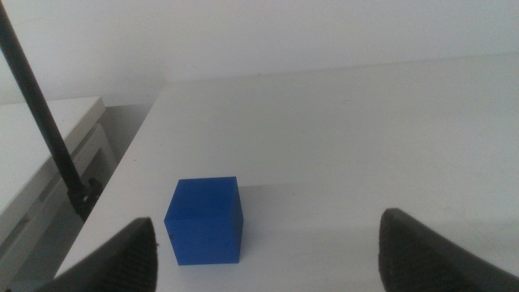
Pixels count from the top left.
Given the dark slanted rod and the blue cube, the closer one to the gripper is the blue cube.
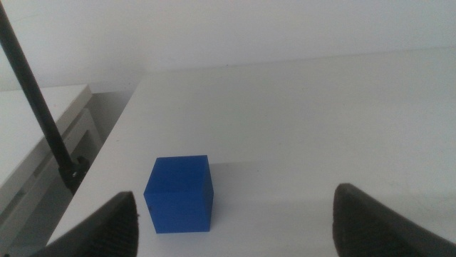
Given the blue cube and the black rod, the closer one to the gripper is the blue cube.
